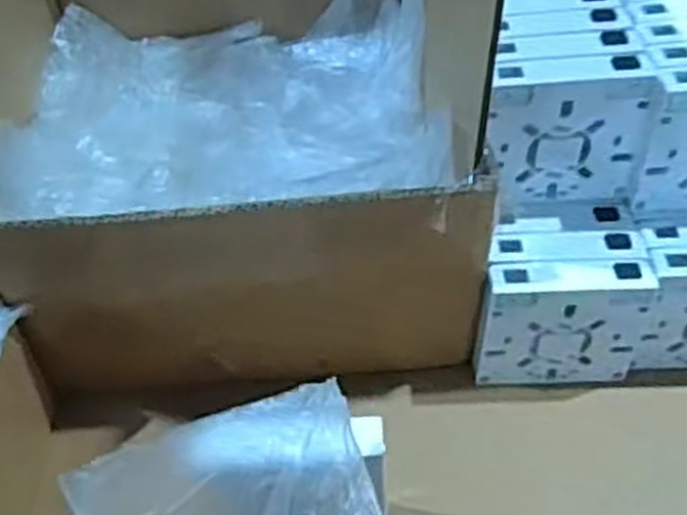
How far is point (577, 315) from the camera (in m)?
0.449
